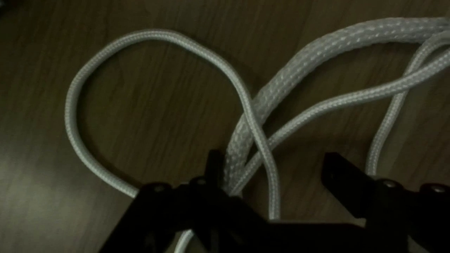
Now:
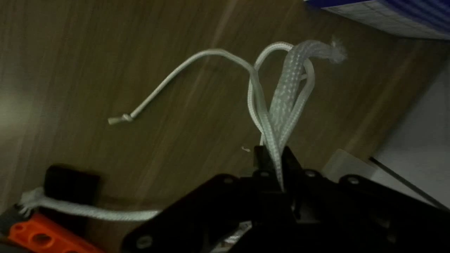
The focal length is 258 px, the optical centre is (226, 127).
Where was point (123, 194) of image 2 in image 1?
out of view
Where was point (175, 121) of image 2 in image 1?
out of view
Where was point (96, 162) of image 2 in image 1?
out of view
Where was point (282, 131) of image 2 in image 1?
moved
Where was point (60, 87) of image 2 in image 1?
out of view
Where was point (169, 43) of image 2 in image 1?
out of view
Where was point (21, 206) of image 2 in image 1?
out of view
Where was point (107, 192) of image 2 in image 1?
out of view
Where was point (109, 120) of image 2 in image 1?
out of view
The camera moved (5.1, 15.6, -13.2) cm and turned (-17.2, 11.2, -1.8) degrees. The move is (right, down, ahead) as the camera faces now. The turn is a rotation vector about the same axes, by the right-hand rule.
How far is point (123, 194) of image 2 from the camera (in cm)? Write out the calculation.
Same point in image 1: out of view, so can't triangulate
Depth ≈ 40.2 cm
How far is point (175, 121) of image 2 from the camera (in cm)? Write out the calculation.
Same point in image 1: out of view, so can't triangulate
Depth ≈ 37.2 cm
